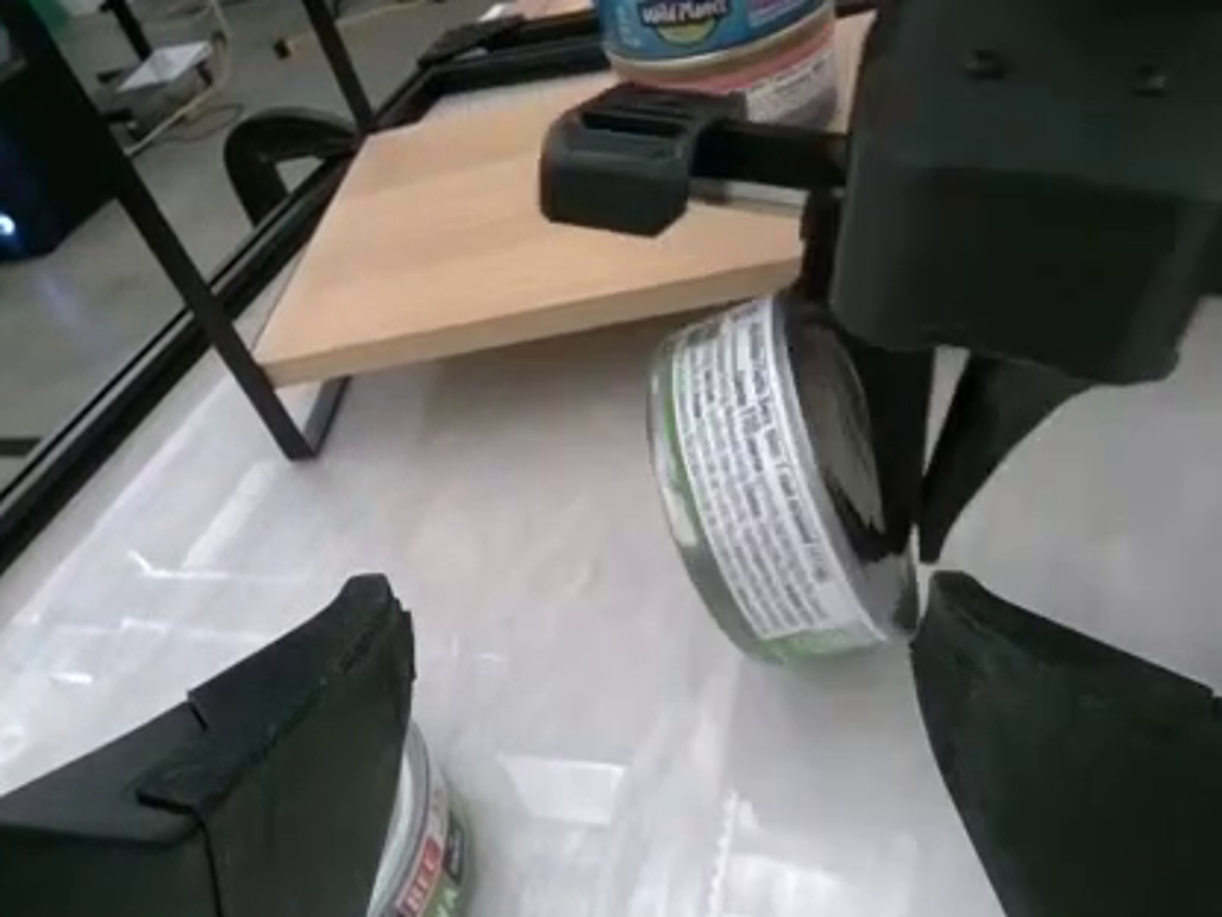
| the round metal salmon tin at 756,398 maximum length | 0.07 metres |
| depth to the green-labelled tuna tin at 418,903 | 0.20 metres |
